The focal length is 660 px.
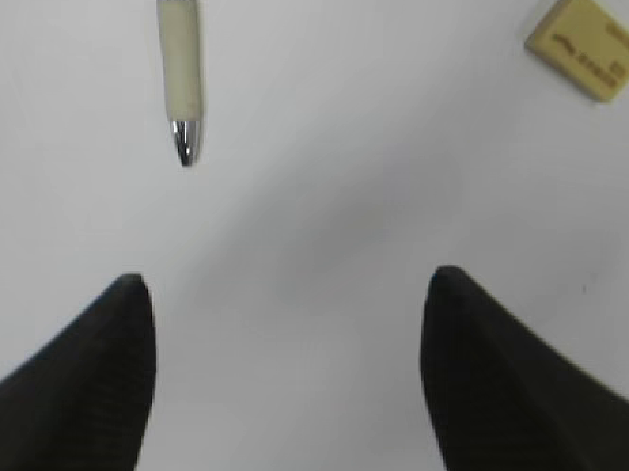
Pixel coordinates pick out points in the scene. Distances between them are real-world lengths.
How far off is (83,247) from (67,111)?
4.7cm

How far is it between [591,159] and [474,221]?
4.4cm

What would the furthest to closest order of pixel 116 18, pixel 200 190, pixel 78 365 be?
pixel 200 190, pixel 116 18, pixel 78 365

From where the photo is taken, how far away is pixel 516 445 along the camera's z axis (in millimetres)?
82

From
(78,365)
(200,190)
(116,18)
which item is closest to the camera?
(78,365)

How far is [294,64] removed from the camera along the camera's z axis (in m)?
0.213

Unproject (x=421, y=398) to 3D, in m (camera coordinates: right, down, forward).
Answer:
(0.040, 0.061, 0.258)

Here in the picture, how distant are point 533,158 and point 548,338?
0.069m

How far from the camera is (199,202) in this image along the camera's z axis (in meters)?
0.227

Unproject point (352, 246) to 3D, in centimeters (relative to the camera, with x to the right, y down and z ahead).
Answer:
(1.3, 0.4, 23.5)

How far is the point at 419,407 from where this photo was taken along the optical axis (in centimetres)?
25.9

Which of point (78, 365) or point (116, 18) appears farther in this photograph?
point (116, 18)

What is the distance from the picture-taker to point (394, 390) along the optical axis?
0.256m

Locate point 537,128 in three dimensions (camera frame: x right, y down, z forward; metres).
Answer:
(0.075, -0.036, 0.225)

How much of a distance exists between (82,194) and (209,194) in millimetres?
43

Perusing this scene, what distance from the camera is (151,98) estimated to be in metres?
0.214

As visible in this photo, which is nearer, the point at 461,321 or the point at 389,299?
the point at 461,321

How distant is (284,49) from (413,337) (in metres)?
0.114

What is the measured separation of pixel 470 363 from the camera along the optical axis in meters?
0.098

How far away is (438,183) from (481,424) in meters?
0.143

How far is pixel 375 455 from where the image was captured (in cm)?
26.5

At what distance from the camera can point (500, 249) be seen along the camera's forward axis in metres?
0.239

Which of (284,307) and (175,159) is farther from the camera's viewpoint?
(284,307)
